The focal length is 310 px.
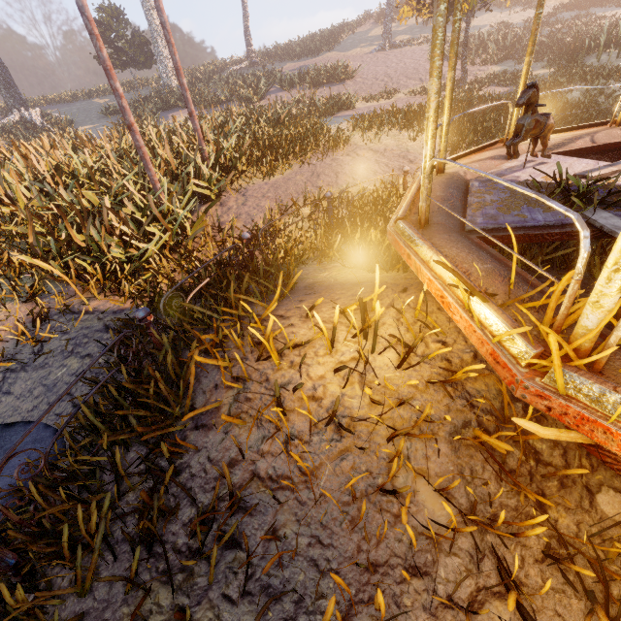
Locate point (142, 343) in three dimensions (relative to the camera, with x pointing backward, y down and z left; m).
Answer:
(-3.28, 0.34, 1.78)

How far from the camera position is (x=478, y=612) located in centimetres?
136

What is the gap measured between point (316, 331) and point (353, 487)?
123 centimetres

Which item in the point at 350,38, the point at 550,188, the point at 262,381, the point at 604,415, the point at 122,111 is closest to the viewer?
the point at 604,415

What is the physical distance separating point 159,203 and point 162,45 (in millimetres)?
30424

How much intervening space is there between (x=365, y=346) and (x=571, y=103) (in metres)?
12.4

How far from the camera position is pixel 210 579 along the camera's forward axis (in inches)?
65.1

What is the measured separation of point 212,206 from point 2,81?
3508 cm

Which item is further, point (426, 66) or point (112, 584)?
point (426, 66)

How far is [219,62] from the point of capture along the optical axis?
36.7 meters

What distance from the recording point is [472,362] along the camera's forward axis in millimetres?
2283

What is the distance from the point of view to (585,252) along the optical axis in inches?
54.4

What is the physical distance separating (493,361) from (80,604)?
105 inches

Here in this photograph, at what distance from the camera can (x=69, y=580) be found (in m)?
1.88

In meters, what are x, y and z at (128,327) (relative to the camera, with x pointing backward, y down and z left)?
(-4.32, 0.24, 2.53)

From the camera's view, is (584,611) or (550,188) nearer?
(584,611)

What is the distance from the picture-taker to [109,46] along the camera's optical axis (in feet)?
80.2

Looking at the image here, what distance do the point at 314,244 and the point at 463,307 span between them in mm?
3702

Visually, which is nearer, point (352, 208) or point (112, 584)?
point (112, 584)

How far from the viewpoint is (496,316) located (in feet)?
5.87

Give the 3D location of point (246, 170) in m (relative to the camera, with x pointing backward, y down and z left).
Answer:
(-8.02, -3.62, 1.64)

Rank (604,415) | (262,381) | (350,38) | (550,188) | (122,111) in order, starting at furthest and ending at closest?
(350,38) > (122,111) > (550,188) > (262,381) > (604,415)

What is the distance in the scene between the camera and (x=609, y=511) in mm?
1708
